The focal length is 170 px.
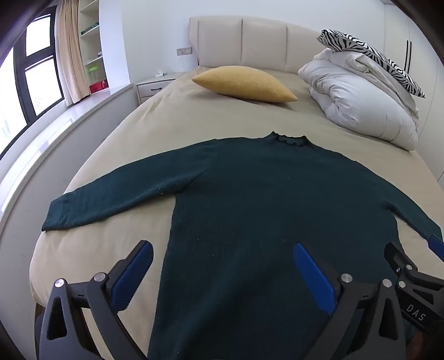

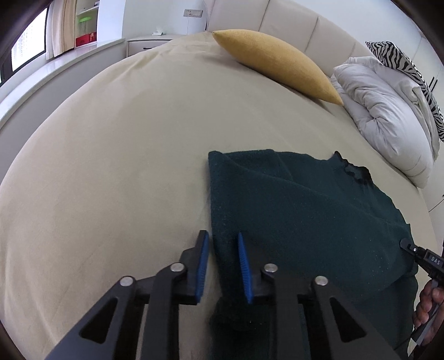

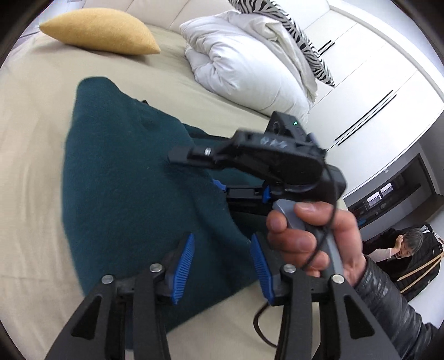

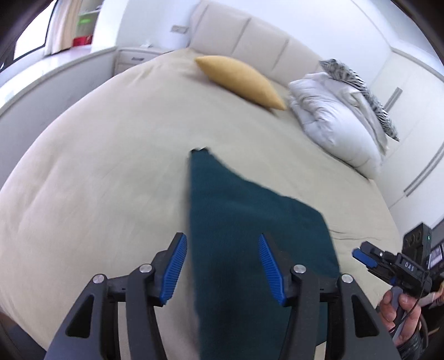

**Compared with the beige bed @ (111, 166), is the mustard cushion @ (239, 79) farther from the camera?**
Yes

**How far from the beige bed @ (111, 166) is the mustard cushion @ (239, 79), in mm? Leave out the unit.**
544

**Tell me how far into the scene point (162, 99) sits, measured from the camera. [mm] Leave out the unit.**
358

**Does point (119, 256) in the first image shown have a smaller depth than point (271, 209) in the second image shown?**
No

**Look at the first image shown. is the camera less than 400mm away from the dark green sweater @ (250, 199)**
Yes

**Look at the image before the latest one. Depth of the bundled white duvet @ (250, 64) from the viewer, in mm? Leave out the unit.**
379

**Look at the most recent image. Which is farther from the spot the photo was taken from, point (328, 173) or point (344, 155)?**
point (344, 155)

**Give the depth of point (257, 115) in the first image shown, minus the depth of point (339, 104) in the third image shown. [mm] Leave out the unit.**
-774

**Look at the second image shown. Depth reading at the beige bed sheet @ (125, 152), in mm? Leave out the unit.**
140

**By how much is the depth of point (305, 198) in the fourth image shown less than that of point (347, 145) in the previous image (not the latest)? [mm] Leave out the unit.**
945

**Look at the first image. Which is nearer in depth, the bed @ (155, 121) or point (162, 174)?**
point (162, 174)

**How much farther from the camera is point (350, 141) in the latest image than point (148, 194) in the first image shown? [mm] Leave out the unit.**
304

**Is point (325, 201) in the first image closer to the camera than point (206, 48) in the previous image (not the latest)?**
Yes

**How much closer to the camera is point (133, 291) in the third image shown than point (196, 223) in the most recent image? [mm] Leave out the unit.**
110

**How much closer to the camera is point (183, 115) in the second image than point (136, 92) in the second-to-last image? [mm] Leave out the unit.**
55

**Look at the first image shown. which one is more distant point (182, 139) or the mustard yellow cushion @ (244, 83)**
mustard yellow cushion @ (244, 83)

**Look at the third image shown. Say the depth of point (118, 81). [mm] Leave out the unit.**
231

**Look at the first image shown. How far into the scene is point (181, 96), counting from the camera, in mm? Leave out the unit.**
605

